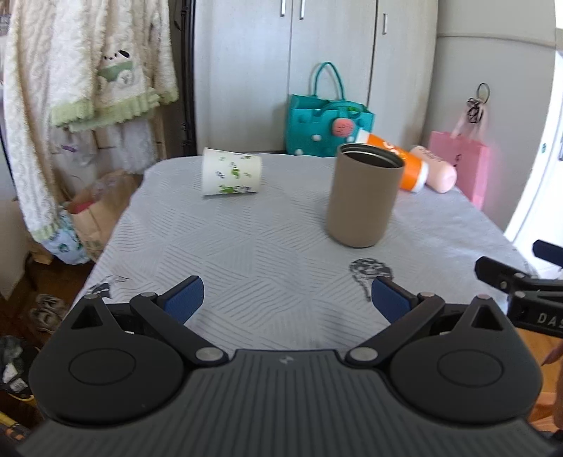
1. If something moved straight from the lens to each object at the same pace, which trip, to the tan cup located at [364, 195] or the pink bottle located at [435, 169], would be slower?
the pink bottle
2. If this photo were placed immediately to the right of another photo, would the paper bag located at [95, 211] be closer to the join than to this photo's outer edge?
yes
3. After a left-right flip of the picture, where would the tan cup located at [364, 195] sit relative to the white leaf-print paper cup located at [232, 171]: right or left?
left
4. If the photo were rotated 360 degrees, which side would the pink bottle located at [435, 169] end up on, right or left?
right
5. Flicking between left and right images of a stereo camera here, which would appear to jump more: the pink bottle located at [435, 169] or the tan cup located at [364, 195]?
the tan cup
